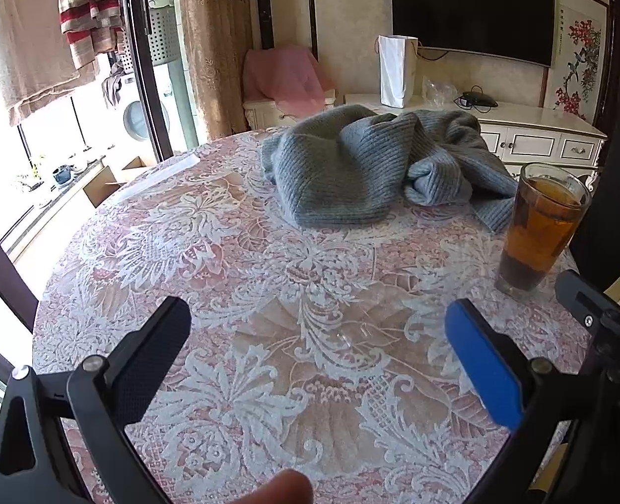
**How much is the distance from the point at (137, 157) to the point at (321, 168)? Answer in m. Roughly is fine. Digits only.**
1.85

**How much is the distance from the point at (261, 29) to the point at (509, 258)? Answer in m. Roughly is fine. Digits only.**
2.01

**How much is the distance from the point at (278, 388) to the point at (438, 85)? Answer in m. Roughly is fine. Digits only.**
1.77

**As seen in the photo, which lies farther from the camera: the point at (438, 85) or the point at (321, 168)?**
point at (438, 85)

